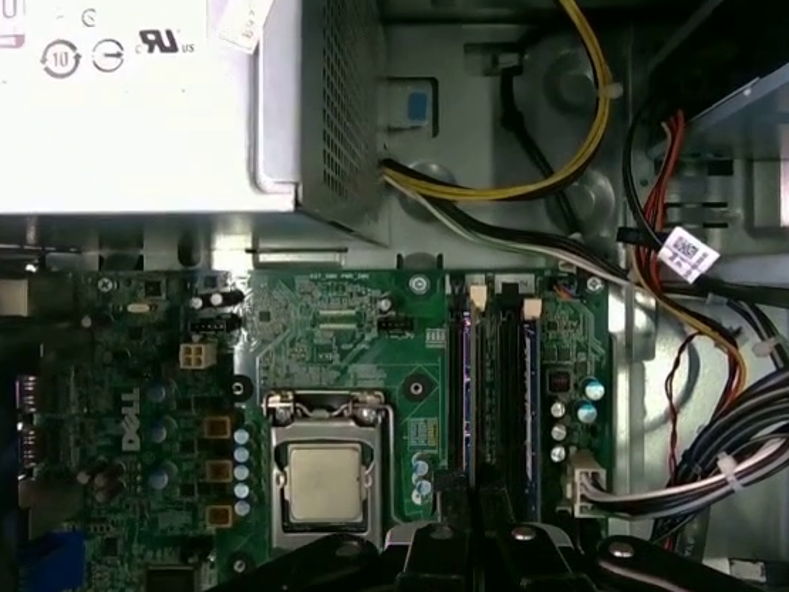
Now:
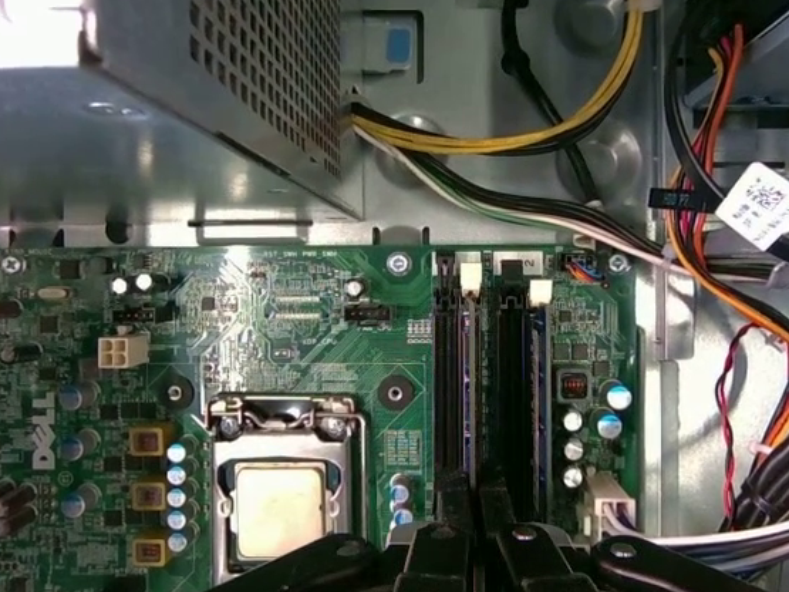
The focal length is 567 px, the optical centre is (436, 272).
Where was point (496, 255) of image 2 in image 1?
[497, 277]
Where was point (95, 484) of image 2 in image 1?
[173, 462]
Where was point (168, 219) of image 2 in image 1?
[229, 247]
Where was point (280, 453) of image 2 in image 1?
[324, 436]
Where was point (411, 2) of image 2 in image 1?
[428, 70]
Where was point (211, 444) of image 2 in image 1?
[267, 429]
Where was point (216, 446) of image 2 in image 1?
[273, 430]
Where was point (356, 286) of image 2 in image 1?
[387, 303]
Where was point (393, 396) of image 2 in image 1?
[414, 390]
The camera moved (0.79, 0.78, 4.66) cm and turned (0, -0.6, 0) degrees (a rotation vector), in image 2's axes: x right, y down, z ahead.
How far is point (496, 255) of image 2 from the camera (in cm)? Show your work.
In image 1: (497, 277)
Lens distortion: small
With the camera's turn undone = (497, 277) rotated by (0, 0.6, 0) degrees = (503, 277)
Disparity in y = 277 − 255 = 22 px
Pixels from centre = 277 − 272 = 5 px
Depth = (focal length × move down − pixels from centre × move ahead) / disparity = (567 × 0.78 − 5 × 4.66) / 22 = (442.26 − 23.3) / 22 = 418.96 / 22 = 19.0 cm
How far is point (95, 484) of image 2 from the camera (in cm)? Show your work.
In image 1: (173, 462)
Lens distortion: small
With the camera's turn undone = (173, 462) rotated by (0, 0.6, 0) degrees = (180, 461)
Disparity in x = 180 − 95 = 85 px
Pixels from centre = 180 − 436 = -256 px
Depth = (focal length × move right − pixels from centre × move ahead) / disparity = (567 × 0.79 − (-256) × 4.66) / 85 = (447.93 − (-1192.96)) / 85 = 1640.89 / 85 = 19.3 cm
